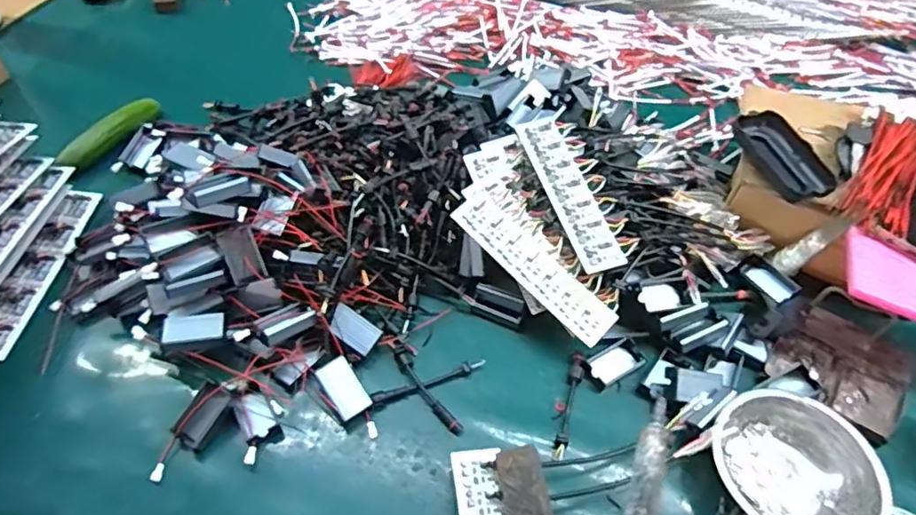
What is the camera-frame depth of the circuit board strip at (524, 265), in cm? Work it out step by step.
Opposite edges: (465, 191), (608, 331)
Actual size parallel to the image plane ≈ 18.5 cm
Size in pixels = √((608 − 465)² + (331 − 191)²) = 200 px
Focal length ≈ 580 px
Distance from the camera = focal length × actual size / size in pixels = 580 × 18.5 / 200 = 53.6 cm
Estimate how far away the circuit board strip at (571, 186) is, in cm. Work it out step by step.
Opposite edges: (530, 121), (608, 269)
Actual size parallel to the image plane ≈ 16.1 cm
Size in pixels = √((608 − 530)² + (269 − 121)²) = 167 px
Distance from the camera = focal length × actual size / size in pixels = 580 × 16.1 / 167 = 55.9 cm
